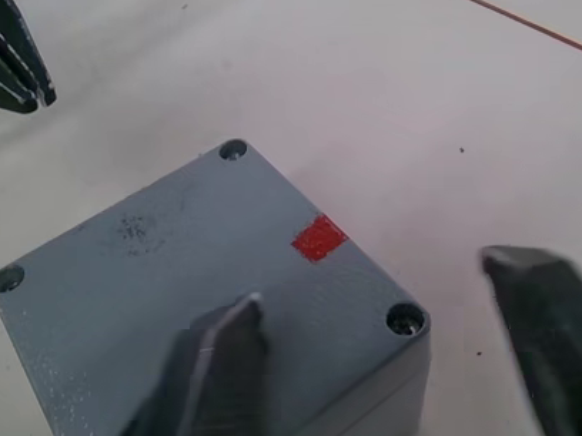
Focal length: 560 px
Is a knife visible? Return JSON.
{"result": false}
